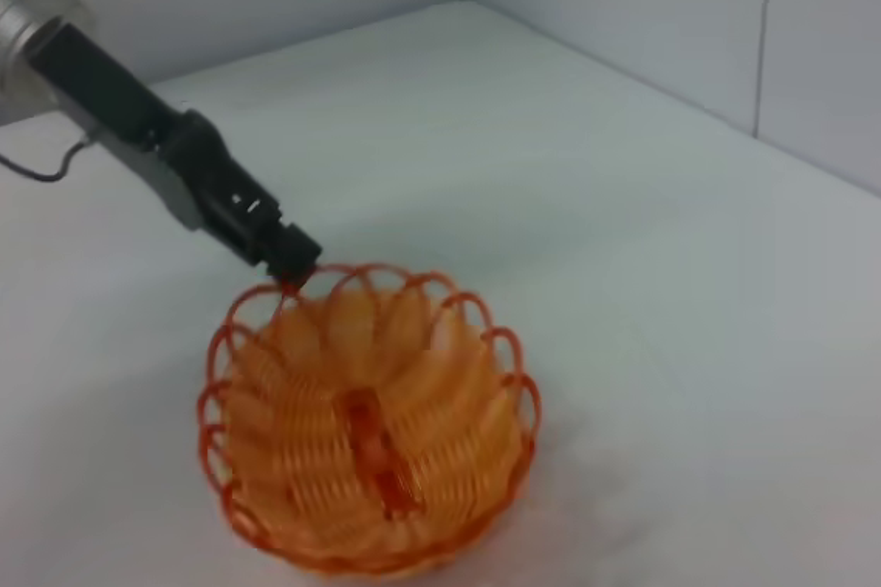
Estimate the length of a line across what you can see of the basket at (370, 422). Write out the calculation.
True size ~ 16.3 cm
Edges: (200, 420), (539, 420)
Apparent size = 539 - 200 = 339 px
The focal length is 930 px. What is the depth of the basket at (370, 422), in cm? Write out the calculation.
Distance from the camera = focal length * true size / apparent size = 930 * 16.3 / 339 = 44.7 cm
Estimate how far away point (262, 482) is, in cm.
39.4
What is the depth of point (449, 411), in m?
0.42
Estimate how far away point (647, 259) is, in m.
0.54
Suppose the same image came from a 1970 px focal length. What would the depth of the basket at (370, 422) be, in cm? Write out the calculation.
Distance from the camera = focal length * true size / apparent size = 1970 * 16.3 / 339 = 94.7 cm
